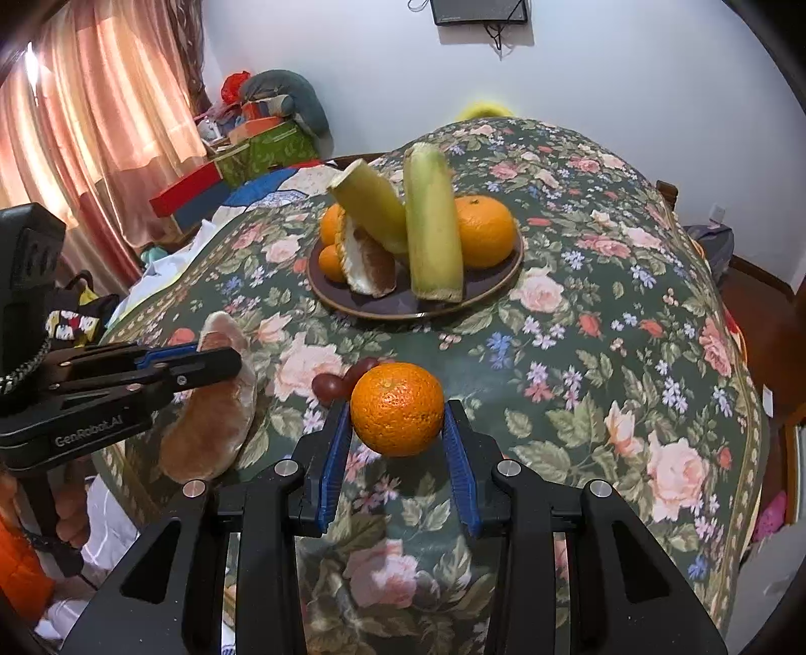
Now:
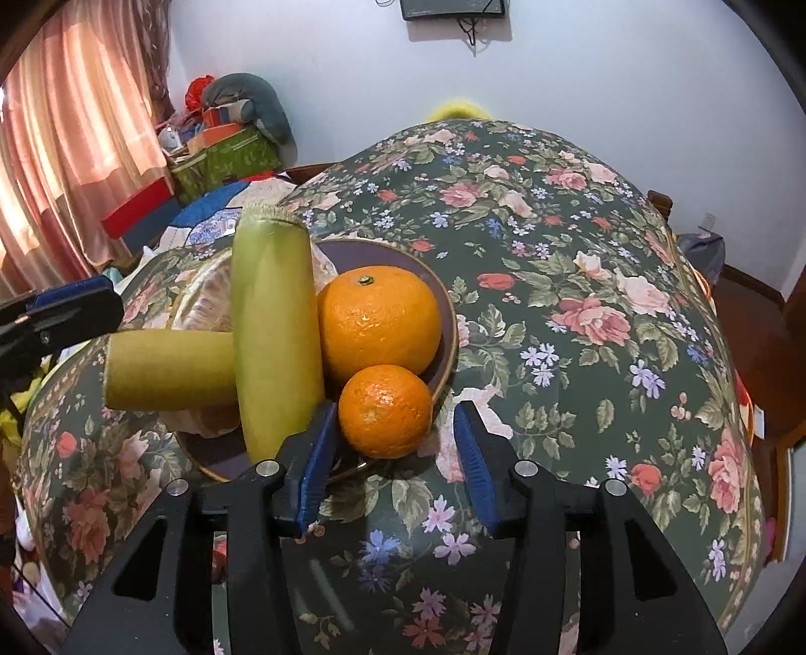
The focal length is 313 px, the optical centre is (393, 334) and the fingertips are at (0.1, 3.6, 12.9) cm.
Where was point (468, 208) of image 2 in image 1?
[512, 179]
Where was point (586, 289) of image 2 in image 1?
[599, 231]
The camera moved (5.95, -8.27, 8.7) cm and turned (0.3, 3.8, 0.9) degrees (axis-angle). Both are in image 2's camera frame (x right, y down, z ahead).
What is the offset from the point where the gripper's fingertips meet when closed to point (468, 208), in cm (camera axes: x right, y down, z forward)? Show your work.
Match in image 1: (512, 179)
Lens distortion: too large to triangulate
Estimated depth ≈ 30.2 cm
Right of the camera ≈ 7.8 cm
Down from the camera ≈ -13.2 cm
From the fingertips = (right, down, depth) - fingertips = (7.8, -13.2, 30.2) - (0.1, 3.6, 12.9) = (7.7, -16.8, 17.3) cm
Between the fingers? no
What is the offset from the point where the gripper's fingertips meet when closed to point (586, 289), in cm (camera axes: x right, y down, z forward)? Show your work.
Match in image 1: (599, 231)
Lens distortion: too large to triangulate
Estimated depth ≈ 20.8 cm
Right of the camera ≈ 15.0 cm
Down from the camera ≈ -3.5 cm
From the fingertips = (right, down, depth) - fingertips = (15.0, -3.5, 20.8) - (0.1, 3.6, 12.9) = (14.9, -7.1, 7.9) cm
Between the fingers? no
